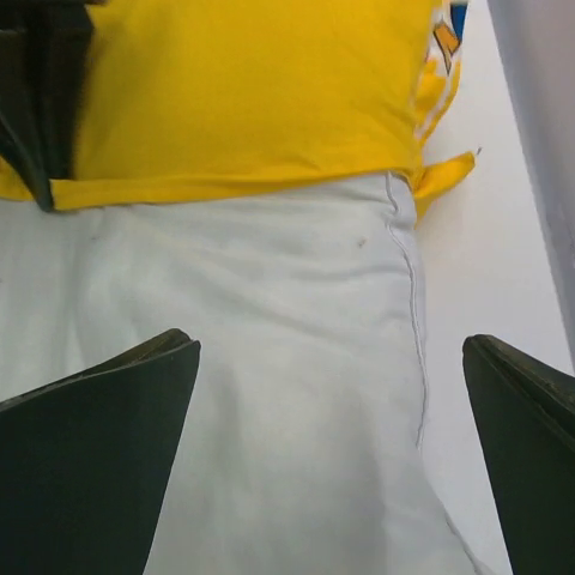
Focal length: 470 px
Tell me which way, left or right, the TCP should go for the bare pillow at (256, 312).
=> Left, that's it.
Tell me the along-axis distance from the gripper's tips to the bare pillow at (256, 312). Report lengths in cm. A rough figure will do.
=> Around 7 cm to go.
